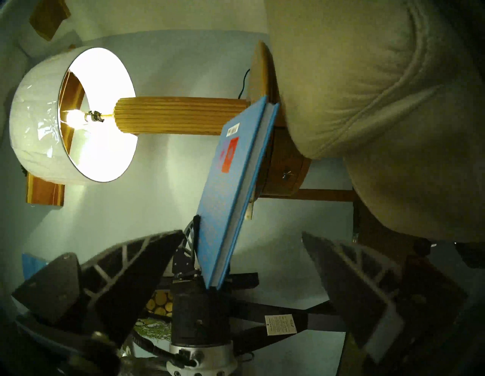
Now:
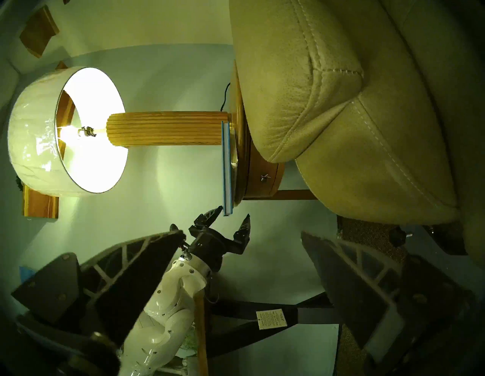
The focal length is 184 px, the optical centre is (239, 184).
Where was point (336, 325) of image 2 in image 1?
[344, 333]
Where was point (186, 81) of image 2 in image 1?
[201, 67]
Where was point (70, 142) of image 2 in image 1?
[78, 127]
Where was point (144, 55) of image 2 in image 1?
[158, 40]
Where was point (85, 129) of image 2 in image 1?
[92, 113]
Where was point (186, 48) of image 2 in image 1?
[202, 33]
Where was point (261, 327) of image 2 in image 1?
[269, 333]
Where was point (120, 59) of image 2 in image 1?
[133, 44]
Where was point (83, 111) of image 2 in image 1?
[91, 95]
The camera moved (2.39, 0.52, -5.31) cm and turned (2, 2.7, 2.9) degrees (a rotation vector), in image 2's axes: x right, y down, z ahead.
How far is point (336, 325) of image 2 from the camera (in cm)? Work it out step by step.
In image 1: (344, 333)
Lens distortion: too large to triangulate
Depth by eye: about 91.6 cm
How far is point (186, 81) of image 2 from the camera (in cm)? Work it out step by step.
In image 1: (201, 67)
Lens distortion: too large to triangulate
Depth by eye: about 106.5 cm
